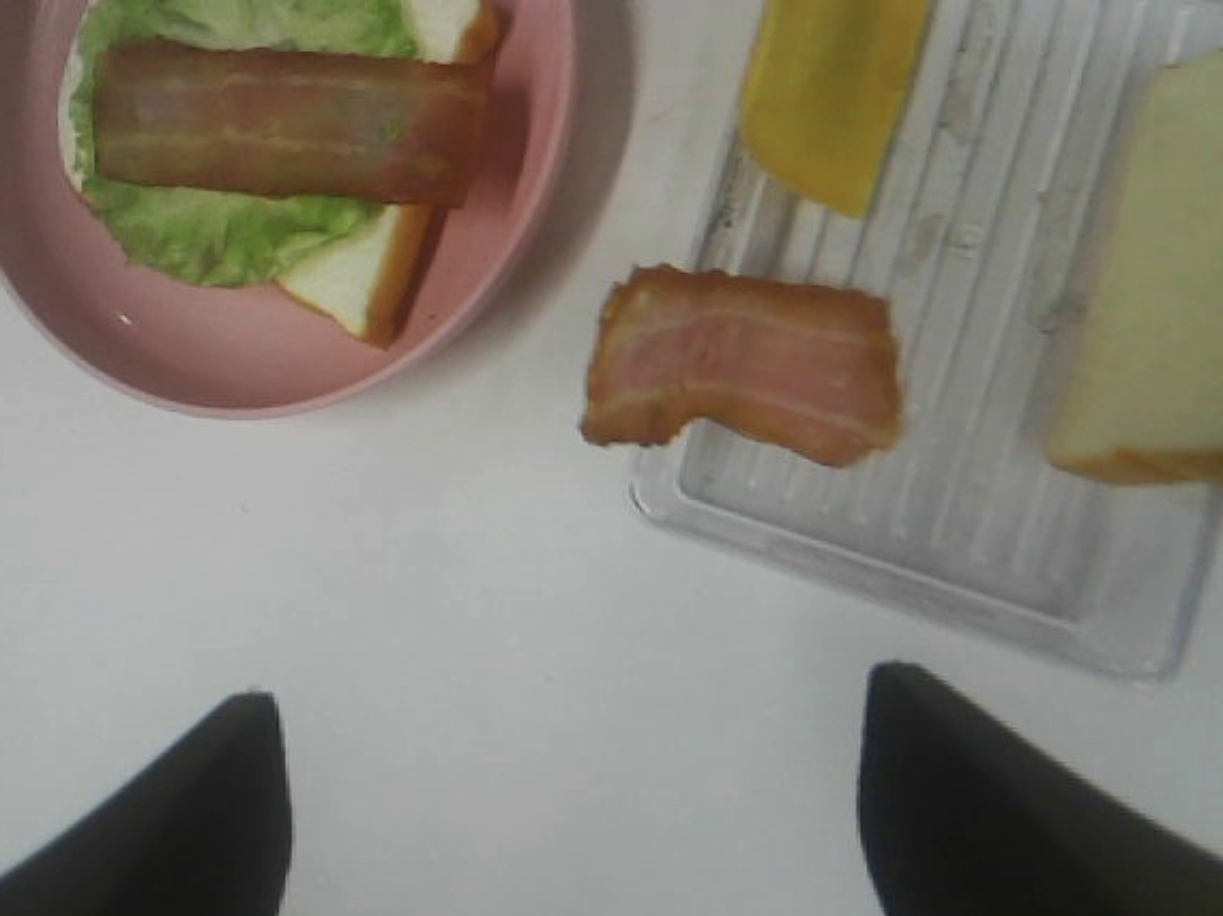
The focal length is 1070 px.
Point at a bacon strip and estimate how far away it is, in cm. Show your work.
Position in the image: (269, 123)
Opposite edges: (286, 193), (295, 51)
Span in the image = sqrt((295 - 286)^2 + (193 - 51)^2) = 142 px
True span: about 4.2 cm
Distance = focal length * true span / span in the image = 1070 * 4.2 / 142 = 31.6 cm
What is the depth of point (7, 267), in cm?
34.0
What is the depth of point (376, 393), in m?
0.34
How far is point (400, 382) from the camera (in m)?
0.34
